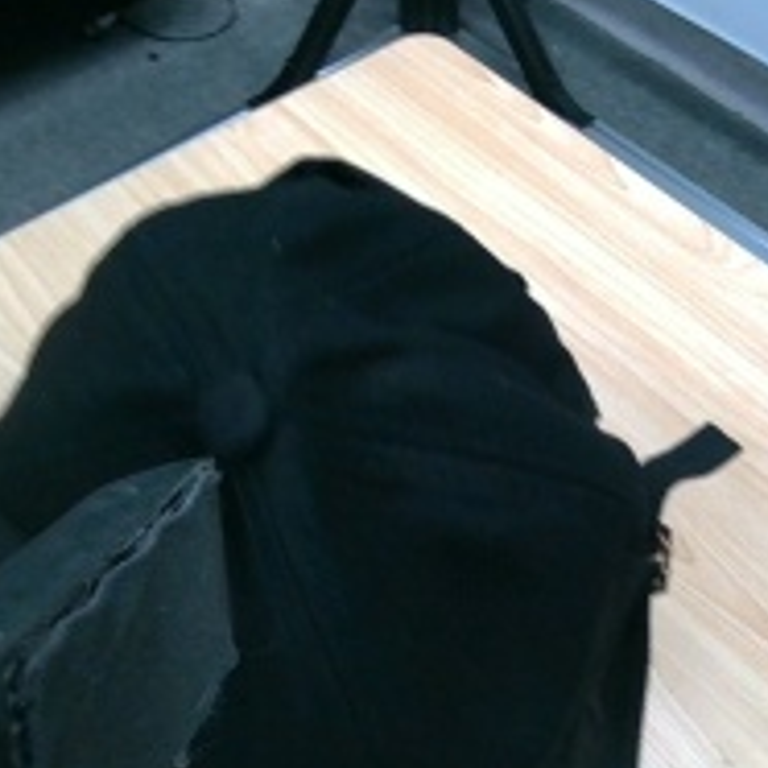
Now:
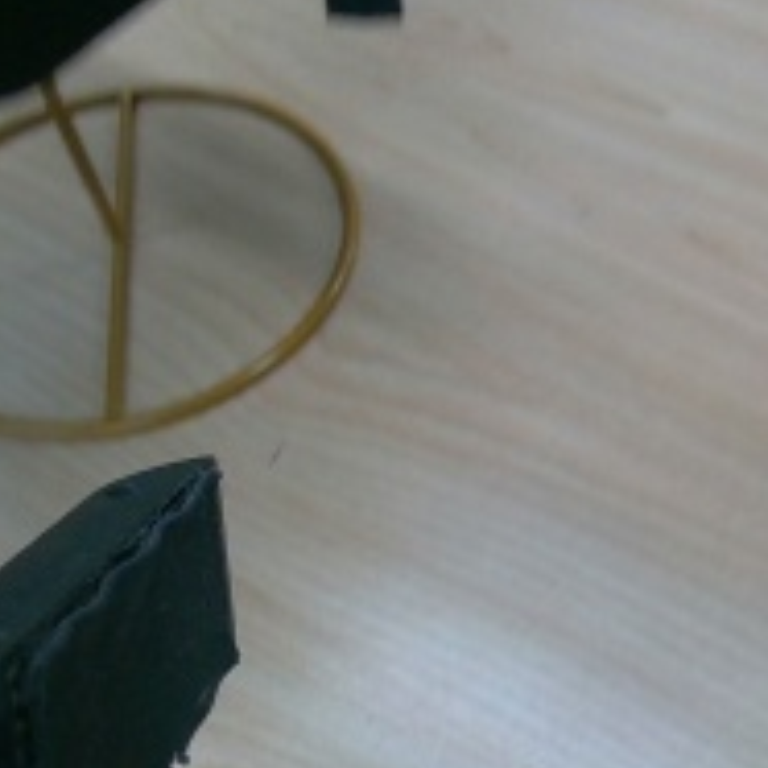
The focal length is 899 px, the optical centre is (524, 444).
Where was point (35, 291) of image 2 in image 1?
hidden
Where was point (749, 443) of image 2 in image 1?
out of view
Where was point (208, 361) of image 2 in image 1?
out of view
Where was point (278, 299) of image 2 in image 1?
out of view
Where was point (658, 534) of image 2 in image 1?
out of view
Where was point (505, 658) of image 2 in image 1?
out of view
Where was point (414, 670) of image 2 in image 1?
out of view
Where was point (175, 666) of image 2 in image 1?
on the gripper
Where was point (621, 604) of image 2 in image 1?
out of view
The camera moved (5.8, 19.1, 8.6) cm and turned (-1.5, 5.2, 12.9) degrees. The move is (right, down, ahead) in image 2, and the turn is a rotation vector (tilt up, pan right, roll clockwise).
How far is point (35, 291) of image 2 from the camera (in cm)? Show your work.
Same point in image 1: hidden, so can't triangulate
Estimated depth ≈ 28.8 cm
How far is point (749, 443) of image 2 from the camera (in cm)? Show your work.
Same point in image 1: out of view, so can't triangulate
Estimated depth ≈ 26.6 cm
